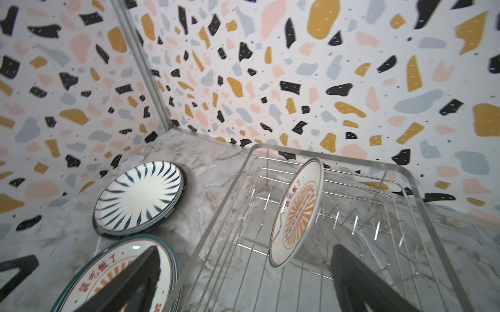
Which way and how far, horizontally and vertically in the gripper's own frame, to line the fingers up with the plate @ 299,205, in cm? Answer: The sideways and vertical offset from the gripper's axis to the plate @ 299,205 is 10 centimeters to the right and 13 centimeters down.
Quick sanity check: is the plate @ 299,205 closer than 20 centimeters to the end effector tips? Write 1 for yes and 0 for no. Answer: 0
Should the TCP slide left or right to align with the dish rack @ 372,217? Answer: Pretty sure it's right.
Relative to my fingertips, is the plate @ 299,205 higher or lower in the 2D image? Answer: In the 2D image, the plate @ 299,205 appears higher than the fingertips.
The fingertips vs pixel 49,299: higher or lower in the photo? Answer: In the photo, the fingertips appear higher than pixel 49,299.
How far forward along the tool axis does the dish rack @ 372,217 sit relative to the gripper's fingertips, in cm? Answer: Close to 21 centimeters.
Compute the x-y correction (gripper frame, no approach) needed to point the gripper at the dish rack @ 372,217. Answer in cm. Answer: Shift 27 centimeters to the right and 19 centimeters down.
